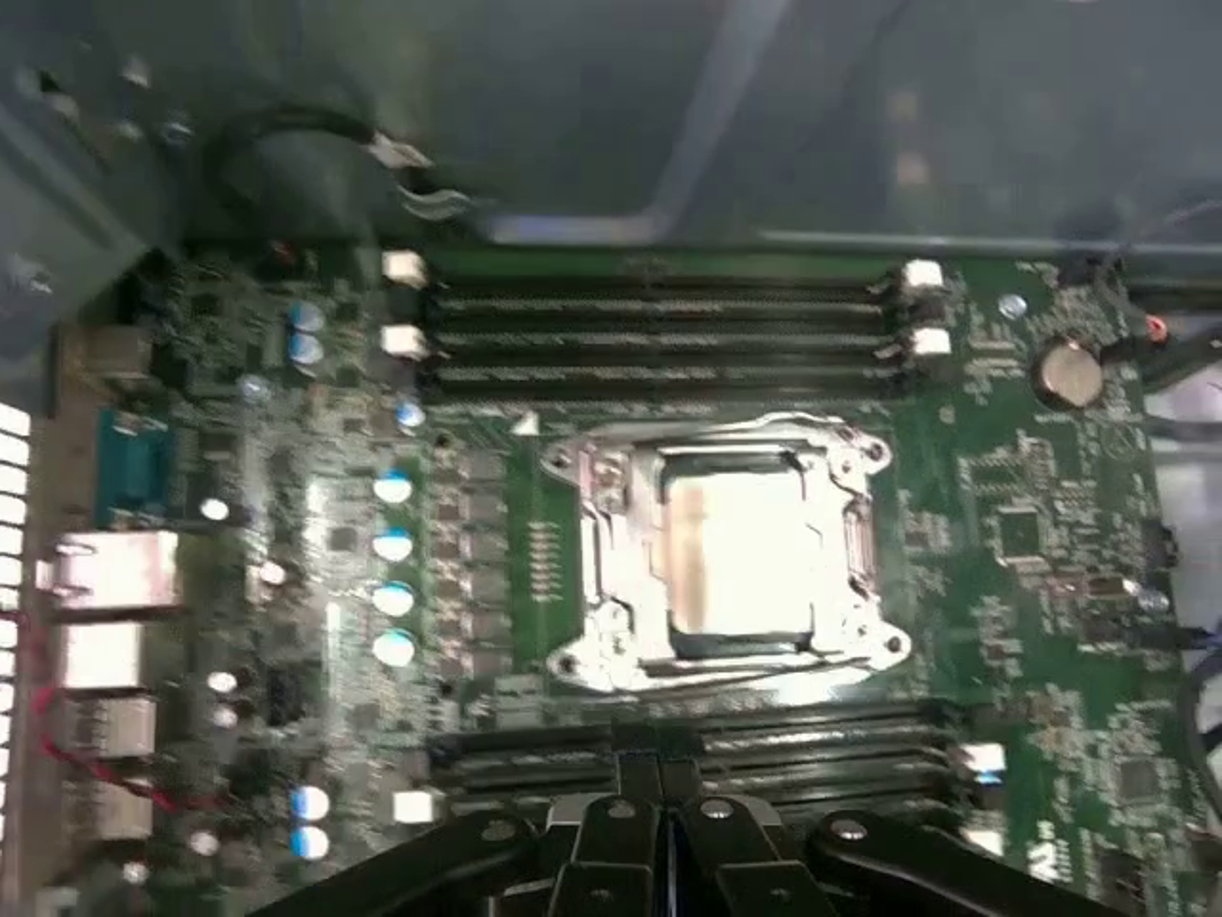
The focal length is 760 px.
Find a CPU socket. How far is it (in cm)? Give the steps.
Pixel: (728, 533)
Endpoints: (583, 555), (871, 549)
Size in pixels = √((871 - 583)² + (555 - 549)²) = 288 px
Real size ≈ 8.4 cm
Depth = focal length × real size / size in pixels = 760 × 8.4 / 288 = 22.2 cm
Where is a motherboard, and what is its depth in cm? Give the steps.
Pixel: (434, 507)
Endpoints: (56, 580), (1165, 580)
Size in pixels = 1165 - 56 = 1109 px
Real size ≈ 30.7 cm
Depth = focal length × real size / size in pixels = 760 × 30.7 / 1109 = 21.0 cm
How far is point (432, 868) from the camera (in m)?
0.10
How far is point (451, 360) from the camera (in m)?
0.21
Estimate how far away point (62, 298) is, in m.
0.15
